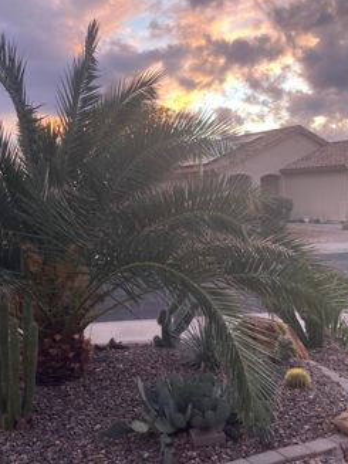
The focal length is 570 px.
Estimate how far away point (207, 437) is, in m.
4.262
